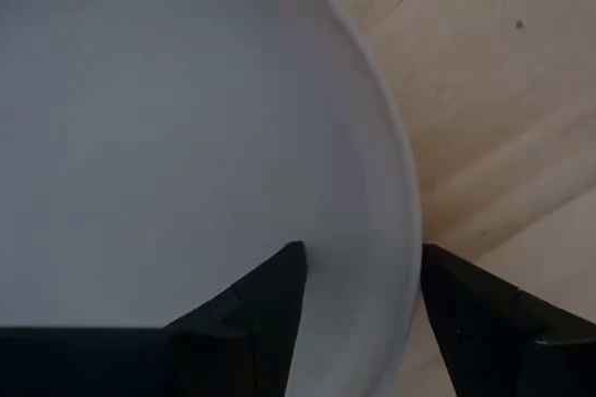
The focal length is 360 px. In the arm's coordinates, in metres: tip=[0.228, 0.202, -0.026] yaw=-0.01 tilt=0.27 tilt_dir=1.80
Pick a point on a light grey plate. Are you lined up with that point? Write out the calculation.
Light grey plate: pixel (168, 143)
Going straight down, the gripper lands at: (367, 263)
Gap right in the image ≈ -0.056 m
Gap up in the image ≈ 0.036 m
Image right, in the arm's axes = (cos(yaw), sin(yaw)) = (cos(-0.01), sin(-0.01)) = (1.000, -0.010)
Image up, in the arm's axes = (-sin(yaw), cos(yaw)) = (0.010, 1.000)
Move = gap right × image right + gap up × image up = -0.056 × (1.000, -0.010) + 0.036 × (0.010, 1.000) = (-0.056, 0.037) m
Target = tip + move = (0.228, 0.202) + (-0.056, 0.037) = (0.172, 0.239) m
Length of the move = √((-0.056)² + 0.037²) = 0.067 m
Lined up (within 0.02 m)? 0.067 ≥ 0.02, so no
